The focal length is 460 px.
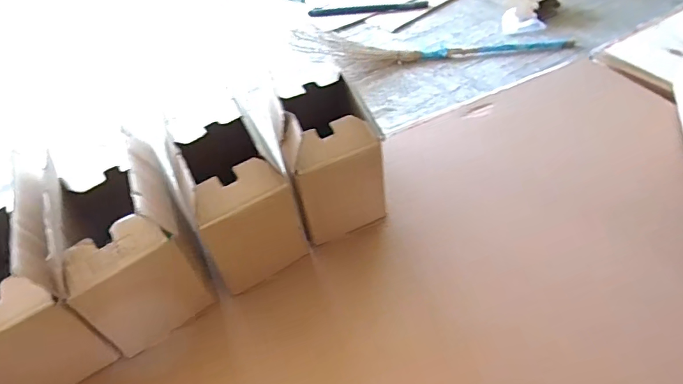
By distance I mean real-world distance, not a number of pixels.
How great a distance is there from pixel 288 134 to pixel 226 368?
0.350 m

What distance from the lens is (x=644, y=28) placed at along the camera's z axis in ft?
3.380

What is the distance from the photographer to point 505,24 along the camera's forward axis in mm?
2653

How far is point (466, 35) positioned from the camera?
8.732ft

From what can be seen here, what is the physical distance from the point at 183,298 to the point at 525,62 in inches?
89.14

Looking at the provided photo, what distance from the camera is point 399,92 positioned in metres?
2.273

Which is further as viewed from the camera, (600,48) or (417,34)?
(417,34)

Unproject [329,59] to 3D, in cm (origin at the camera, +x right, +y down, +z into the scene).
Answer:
(-6.3, -70.7, 243.6)

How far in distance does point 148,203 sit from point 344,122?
27.6 centimetres

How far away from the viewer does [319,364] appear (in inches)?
27.35

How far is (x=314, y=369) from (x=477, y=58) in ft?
7.048

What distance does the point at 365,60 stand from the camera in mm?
2461

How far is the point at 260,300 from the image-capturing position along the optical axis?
2.255 ft

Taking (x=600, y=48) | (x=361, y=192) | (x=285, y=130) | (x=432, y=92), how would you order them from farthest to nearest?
1. (x=432, y=92)
2. (x=600, y=48)
3. (x=361, y=192)
4. (x=285, y=130)

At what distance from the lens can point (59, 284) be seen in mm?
502

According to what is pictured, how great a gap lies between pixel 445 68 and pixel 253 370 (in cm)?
205.1

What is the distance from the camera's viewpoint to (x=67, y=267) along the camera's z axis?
52.6 cm

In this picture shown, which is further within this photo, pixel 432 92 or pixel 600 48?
pixel 432 92

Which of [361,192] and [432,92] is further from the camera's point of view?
[432,92]

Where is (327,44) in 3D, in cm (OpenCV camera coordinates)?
(-7.9, -80.8, 250.6)

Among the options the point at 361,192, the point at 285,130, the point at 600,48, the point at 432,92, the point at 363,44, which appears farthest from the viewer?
the point at 363,44

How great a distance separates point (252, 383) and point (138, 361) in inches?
6.39

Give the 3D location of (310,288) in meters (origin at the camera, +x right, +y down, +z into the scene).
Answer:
(-0.048, 0.148, 0.701)
